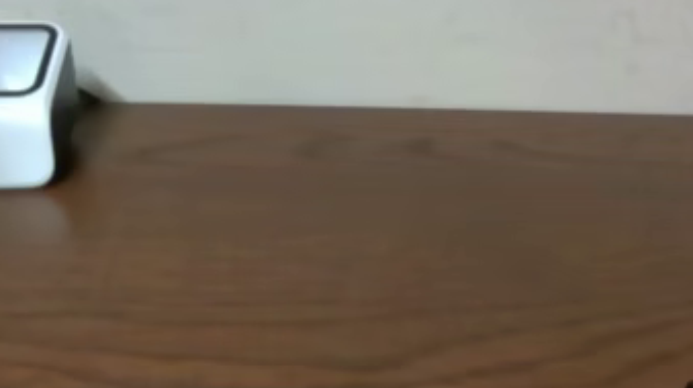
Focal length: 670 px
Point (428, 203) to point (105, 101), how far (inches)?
Roughly 12.8in.
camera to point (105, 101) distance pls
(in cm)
Roughly 61.1cm.
